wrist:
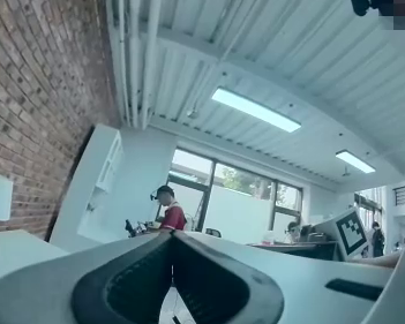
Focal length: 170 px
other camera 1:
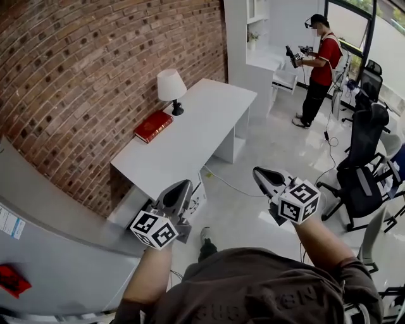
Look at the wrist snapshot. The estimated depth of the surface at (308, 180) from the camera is 4.3 m.
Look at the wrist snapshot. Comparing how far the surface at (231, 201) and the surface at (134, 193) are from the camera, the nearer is the surface at (134, 193).
